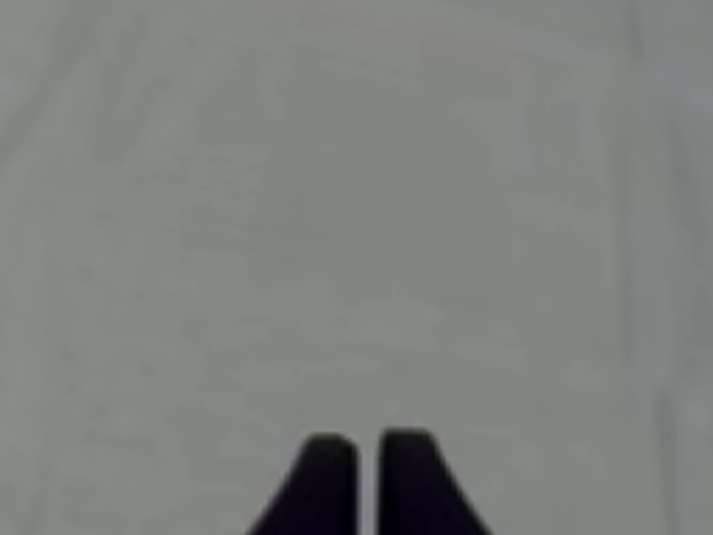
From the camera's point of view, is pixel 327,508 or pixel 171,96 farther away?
pixel 171,96
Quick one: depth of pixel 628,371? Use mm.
355
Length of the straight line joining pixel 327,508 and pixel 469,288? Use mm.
276
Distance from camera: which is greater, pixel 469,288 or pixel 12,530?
pixel 469,288
